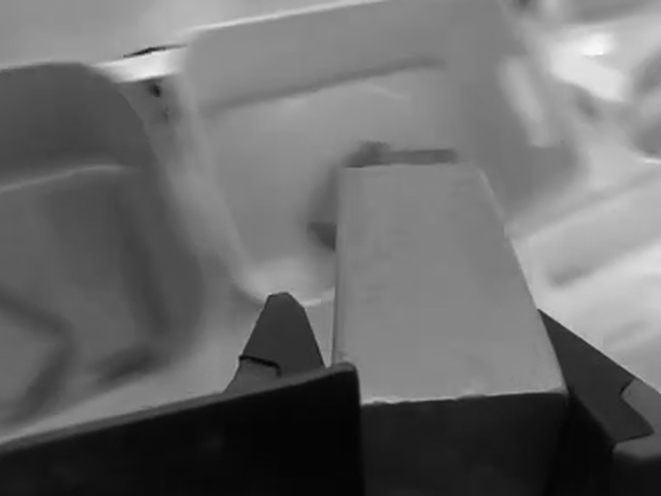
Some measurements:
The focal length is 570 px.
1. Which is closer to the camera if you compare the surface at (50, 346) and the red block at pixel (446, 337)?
the red block at pixel (446, 337)
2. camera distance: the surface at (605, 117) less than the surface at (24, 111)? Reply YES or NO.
NO
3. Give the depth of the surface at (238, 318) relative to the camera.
about 12.8 in
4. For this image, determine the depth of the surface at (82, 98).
about 11.2 in
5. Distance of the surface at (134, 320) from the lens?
about 11.9 in
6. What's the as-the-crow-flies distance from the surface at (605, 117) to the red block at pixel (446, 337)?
about 15.3 in
